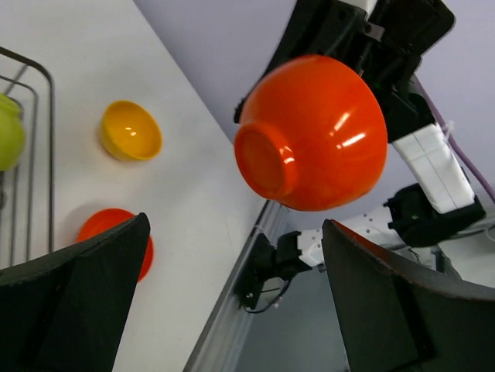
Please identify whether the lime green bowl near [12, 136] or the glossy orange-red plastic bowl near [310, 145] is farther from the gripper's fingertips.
lime green bowl
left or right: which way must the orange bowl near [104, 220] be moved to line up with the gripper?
right
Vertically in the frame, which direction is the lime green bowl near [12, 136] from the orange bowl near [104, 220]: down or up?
up
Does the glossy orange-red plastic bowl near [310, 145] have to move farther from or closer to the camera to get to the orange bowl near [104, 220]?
farther
